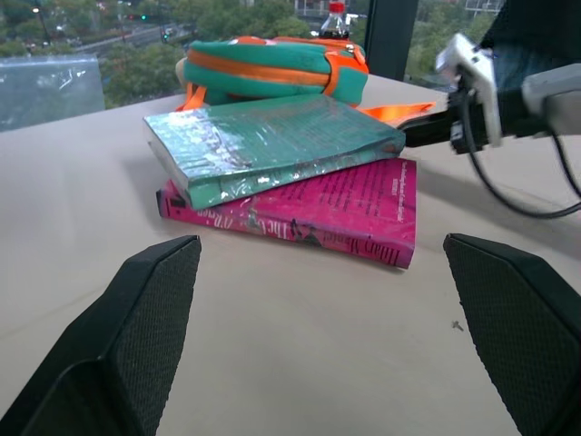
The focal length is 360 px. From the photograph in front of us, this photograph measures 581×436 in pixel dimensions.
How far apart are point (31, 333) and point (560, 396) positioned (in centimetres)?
25.0

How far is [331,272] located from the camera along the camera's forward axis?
0.259 m

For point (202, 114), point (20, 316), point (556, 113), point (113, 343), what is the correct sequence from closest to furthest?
1. point (113, 343)
2. point (20, 316)
3. point (556, 113)
4. point (202, 114)

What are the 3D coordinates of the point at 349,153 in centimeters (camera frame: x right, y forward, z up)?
(5.7, 34.0, 6.2)

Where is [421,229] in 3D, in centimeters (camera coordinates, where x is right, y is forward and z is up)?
(11.3, 30.8, -1.0)

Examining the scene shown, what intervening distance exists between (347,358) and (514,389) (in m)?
0.136

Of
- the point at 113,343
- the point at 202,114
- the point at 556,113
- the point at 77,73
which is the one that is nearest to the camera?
the point at 113,343

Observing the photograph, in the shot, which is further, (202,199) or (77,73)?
(77,73)

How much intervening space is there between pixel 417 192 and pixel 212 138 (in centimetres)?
20.8

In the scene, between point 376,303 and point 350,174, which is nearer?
point 376,303

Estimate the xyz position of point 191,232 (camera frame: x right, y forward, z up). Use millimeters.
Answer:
(-80, 288, -11)

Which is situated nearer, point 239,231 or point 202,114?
point 239,231

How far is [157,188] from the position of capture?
336 mm

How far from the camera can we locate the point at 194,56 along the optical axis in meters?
0.482

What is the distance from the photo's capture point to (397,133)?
0.373 metres

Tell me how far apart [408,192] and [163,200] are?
0.692 feet

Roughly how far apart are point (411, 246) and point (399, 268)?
2.1cm

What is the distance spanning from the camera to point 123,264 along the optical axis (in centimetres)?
7.5

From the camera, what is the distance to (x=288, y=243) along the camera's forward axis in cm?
28.2

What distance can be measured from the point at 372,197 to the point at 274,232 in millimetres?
92

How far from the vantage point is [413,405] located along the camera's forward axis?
176mm

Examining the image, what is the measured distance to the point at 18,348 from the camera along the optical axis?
19.8cm

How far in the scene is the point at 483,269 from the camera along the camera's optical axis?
0.083 meters
